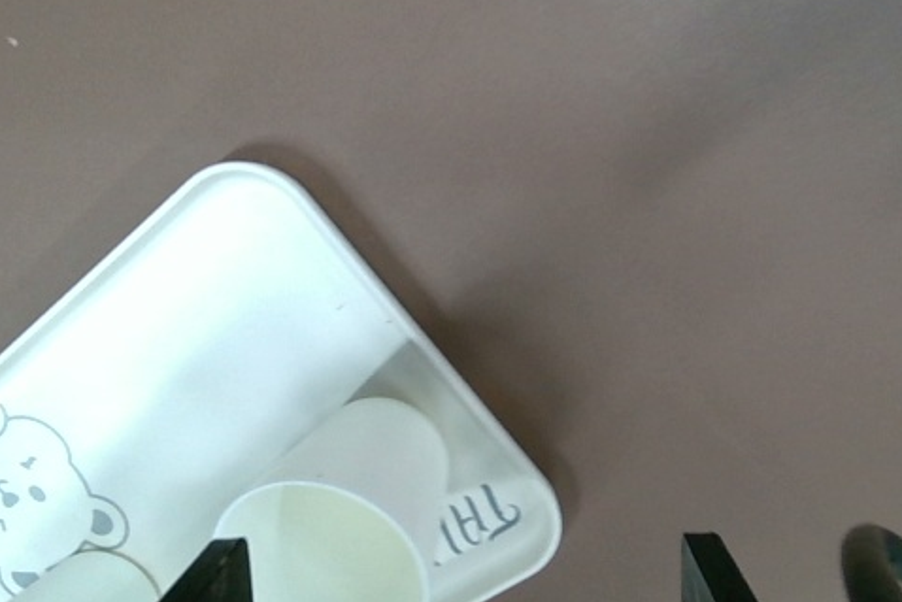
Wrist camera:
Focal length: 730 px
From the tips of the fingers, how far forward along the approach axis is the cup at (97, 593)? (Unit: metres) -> 0.167 m
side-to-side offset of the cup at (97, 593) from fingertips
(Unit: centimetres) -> Left: 18.4 cm
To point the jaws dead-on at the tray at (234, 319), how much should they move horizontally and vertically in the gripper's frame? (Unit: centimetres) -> Left: 10.7 cm / up: 2.6 cm
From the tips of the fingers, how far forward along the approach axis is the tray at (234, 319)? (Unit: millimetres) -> 152 mm
